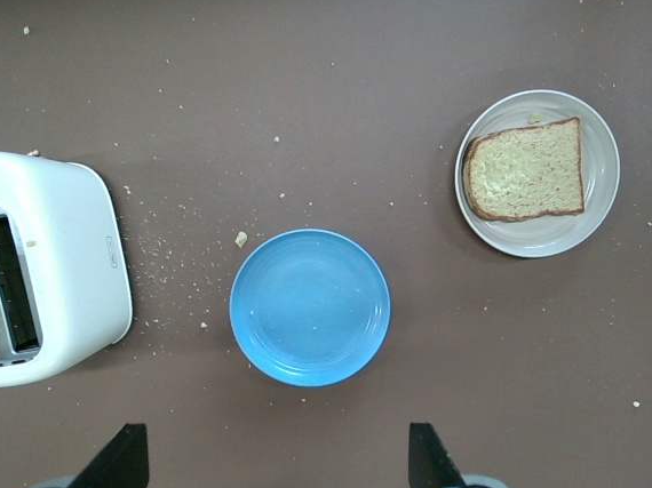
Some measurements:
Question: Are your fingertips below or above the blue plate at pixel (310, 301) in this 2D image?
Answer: The fingertips appear below the blue plate at pixel (310, 301) in the 2D image.

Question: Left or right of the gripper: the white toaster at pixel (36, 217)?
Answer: Left!

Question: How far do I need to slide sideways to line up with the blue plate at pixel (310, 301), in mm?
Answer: 13 mm to the right, approximately.

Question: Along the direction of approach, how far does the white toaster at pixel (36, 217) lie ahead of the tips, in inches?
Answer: About 9.6 in.

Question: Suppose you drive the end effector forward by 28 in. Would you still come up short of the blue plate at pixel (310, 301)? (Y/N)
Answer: N

